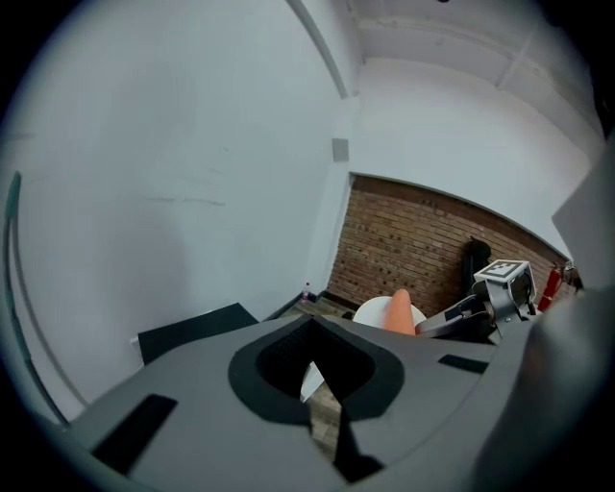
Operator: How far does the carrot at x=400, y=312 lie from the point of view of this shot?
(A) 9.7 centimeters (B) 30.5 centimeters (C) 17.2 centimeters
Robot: C
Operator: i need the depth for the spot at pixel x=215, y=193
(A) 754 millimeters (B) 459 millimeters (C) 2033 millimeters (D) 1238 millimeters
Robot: B
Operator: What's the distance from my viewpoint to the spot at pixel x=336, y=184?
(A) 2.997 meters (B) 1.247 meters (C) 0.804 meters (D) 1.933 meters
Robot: B
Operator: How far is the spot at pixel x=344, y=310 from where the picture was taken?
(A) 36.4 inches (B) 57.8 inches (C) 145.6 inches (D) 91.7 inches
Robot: B
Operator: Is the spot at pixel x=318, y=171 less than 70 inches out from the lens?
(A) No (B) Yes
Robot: B
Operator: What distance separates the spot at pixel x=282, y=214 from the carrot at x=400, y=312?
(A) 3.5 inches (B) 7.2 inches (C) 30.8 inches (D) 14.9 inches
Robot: C
